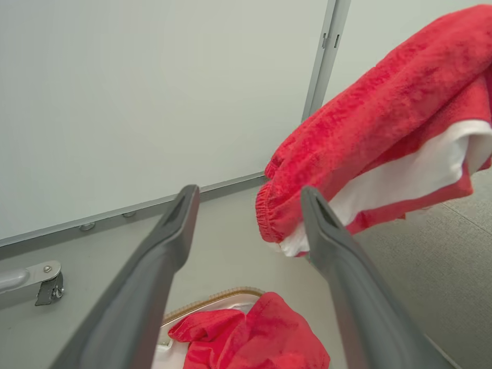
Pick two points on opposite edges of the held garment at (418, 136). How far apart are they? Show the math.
Actual span ≈ 9.7 cm
Endpoints: (366, 72), (466, 195)
Apparent span = √((466 − 366)² + (195 − 72)²) = 159 px
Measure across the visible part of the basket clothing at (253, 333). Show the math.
Actual span ≈ 22.2 cm
Endpoints: (168, 333), (313, 333)
Apparent span = 313 − 168 = 145 px
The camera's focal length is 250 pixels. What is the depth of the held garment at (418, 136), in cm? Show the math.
Depth = focal length × actual span / apparent span = 250 × 9.7 / 159 = 15.3 cm
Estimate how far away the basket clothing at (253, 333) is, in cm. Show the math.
Depth = focal length × actual span / apparent span = 250 × 22.2 / 145 = 38.3 cm
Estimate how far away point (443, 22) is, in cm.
14.1
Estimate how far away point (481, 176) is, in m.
0.42
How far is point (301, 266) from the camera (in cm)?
66.8
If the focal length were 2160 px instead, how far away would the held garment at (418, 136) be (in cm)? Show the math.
Depth = focal length × actual span / apparent span = 2160 × 9.7 / 159 = 131.8 cm
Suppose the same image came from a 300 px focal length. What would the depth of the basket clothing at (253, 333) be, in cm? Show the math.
Depth = focal length × actual span / apparent span = 300 × 22.2 / 145 = 45.9 cm
